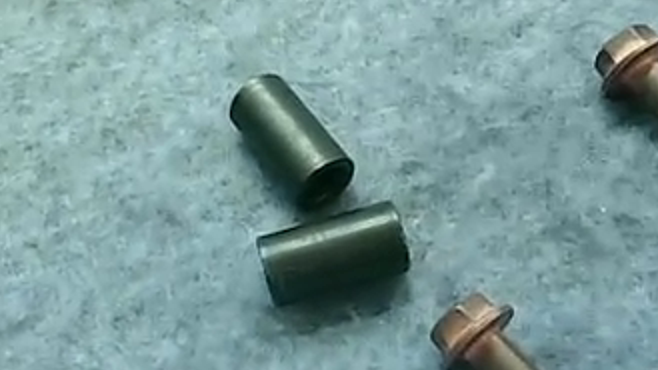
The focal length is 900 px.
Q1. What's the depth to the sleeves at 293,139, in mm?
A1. That's 228 millimeters.

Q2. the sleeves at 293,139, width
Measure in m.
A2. The sleeves at 293,139: about 0.018 meters.

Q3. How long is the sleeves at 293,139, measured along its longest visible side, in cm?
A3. Looks like 3.9 centimeters.

